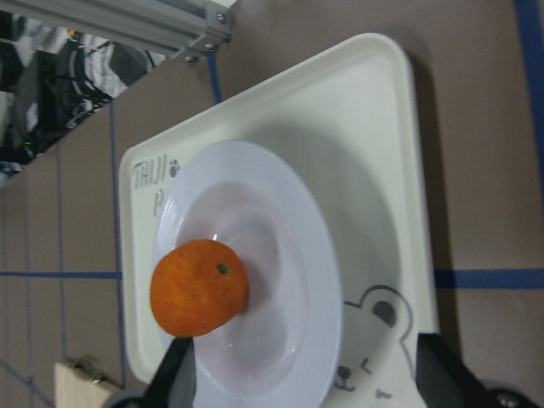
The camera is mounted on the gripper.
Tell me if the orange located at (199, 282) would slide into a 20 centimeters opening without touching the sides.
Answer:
Yes.
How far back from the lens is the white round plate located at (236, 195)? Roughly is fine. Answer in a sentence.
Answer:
The distance between the lens and the white round plate located at (236, 195) is 29 centimeters.
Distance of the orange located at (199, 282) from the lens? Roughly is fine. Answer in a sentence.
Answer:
In camera coordinates, the orange located at (199, 282) has a depth of 27 centimeters.
